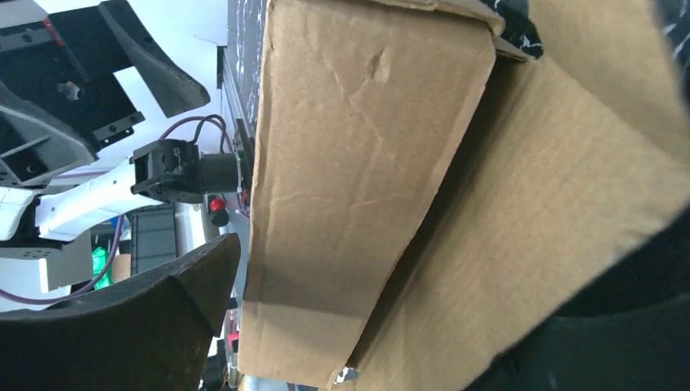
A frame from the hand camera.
(1) How distant is the cardboard at <377, 69> from the gripper fingertips? In centimeters, please. Just the number.
Solution: 8.6
